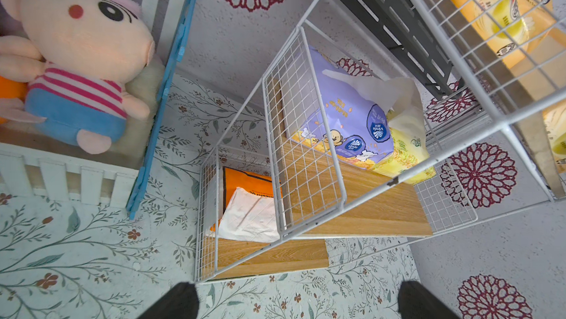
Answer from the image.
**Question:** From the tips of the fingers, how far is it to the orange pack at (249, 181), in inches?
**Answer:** approximately 12.4 inches

